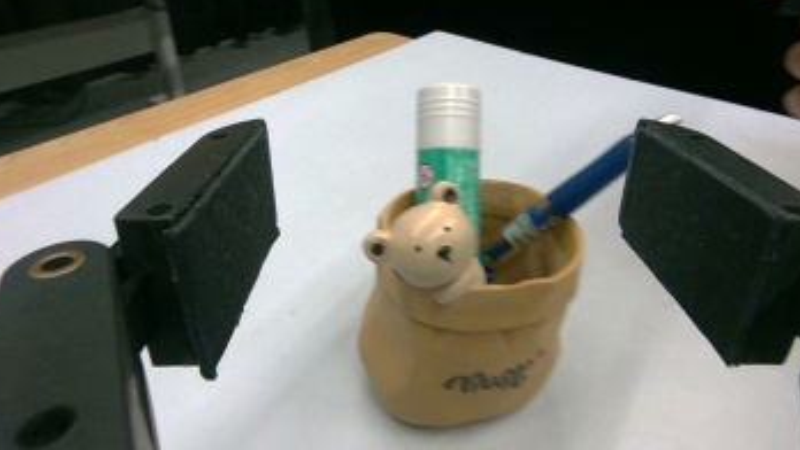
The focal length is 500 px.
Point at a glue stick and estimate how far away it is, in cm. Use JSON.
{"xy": [449, 102], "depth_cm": 19.5}
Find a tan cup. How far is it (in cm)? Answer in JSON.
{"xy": [458, 357], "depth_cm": 17.8}
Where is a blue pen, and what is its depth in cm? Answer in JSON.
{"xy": [580, 187], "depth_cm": 18.8}
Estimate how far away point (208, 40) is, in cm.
231.3
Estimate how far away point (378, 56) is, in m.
0.58
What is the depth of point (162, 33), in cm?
165.2
